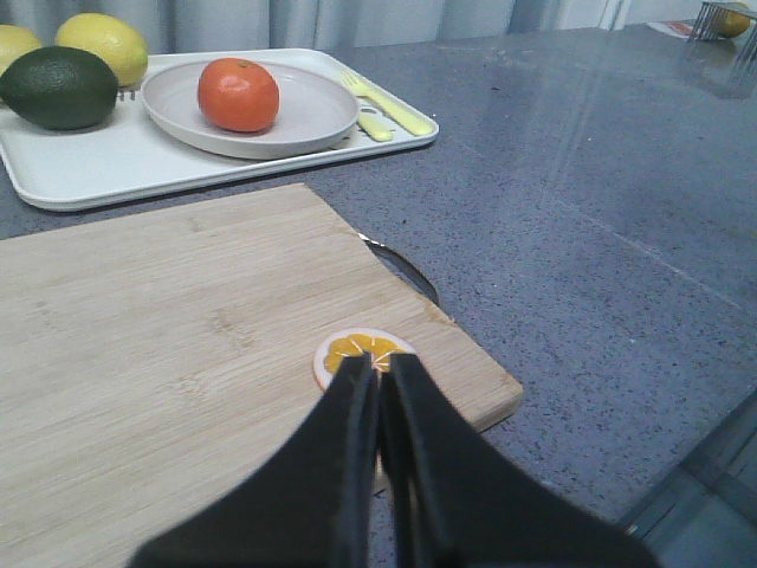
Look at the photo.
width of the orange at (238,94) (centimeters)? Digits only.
6.9
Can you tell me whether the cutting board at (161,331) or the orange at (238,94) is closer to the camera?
cutting board
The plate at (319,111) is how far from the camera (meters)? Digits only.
0.603
